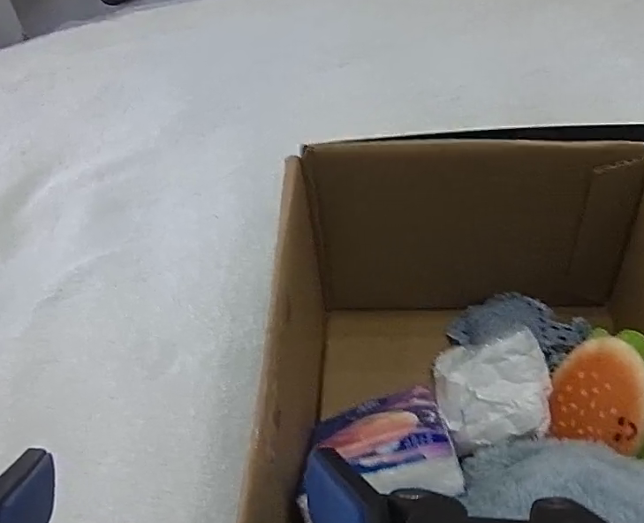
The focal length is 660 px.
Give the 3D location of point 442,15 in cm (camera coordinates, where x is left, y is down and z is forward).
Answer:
(-11.5, -21.9, 55.8)

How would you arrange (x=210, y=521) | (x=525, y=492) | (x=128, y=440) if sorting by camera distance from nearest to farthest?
(x=525, y=492) → (x=210, y=521) → (x=128, y=440)

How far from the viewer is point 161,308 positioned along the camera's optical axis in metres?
0.358

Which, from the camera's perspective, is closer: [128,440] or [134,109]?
[128,440]

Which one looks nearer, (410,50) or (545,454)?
(545,454)

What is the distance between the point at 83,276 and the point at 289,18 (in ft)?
1.098

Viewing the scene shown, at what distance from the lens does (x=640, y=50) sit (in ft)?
1.591

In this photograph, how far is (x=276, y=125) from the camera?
0.471m

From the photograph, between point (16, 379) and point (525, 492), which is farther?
point (16, 379)

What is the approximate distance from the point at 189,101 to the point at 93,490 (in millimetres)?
336

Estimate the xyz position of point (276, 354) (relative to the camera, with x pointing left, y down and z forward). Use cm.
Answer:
(1.4, 2.8, 19.5)

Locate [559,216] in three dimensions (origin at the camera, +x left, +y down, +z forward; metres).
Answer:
(-0.101, -0.020, 0.266)

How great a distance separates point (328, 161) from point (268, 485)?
0.427 ft

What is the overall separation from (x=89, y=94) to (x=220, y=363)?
1.127 ft

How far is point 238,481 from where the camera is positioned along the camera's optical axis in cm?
27.6

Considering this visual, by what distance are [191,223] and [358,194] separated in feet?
0.556

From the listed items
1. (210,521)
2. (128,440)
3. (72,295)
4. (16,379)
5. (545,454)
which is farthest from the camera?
(72,295)

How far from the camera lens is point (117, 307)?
1.189ft

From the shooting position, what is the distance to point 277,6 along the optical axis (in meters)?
0.614

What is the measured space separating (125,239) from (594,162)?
0.284 metres

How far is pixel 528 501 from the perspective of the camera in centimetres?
16.4

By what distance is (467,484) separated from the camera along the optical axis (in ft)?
0.625

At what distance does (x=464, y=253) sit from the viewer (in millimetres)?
284
